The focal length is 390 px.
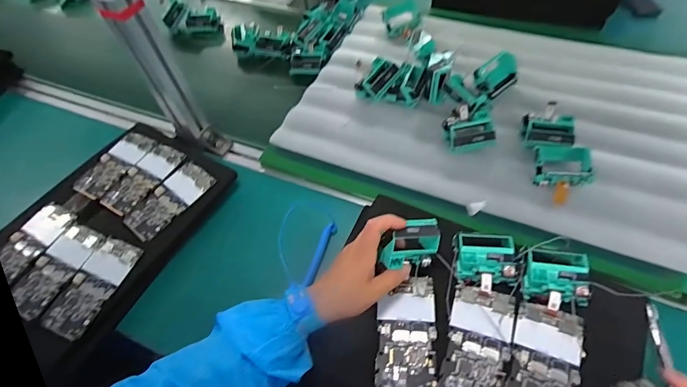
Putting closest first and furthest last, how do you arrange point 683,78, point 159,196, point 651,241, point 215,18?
point 651,241 → point 159,196 → point 683,78 → point 215,18

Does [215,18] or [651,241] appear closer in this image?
[651,241]

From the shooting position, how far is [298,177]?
0.650 m

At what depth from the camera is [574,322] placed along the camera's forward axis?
0.438 meters

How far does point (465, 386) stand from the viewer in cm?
41.6

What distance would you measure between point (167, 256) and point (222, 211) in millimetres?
102

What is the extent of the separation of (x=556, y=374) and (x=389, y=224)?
0.775 ft

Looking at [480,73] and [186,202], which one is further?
[480,73]

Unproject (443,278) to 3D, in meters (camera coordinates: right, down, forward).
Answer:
(0.124, 0.105, 0.482)

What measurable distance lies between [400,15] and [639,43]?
0.545m

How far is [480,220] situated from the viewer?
1.803ft

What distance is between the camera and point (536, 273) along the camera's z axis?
1.457ft

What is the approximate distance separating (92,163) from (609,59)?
35.80 inches

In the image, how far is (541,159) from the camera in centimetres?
54.7

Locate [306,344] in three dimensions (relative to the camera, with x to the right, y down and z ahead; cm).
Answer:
(-4.1, 17.0, 43.7)

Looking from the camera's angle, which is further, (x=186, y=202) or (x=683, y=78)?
(x=683, y=78)

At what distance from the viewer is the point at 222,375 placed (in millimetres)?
394

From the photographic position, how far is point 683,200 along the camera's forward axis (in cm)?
50.0

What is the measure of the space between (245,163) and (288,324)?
36.3cm

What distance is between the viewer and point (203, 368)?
393mm

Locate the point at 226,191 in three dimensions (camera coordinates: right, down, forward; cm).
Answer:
(-18.4, -0.3, 61.1)

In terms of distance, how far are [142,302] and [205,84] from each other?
0.620 metres

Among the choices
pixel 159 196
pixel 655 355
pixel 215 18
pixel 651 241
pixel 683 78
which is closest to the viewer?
pixel 655 355
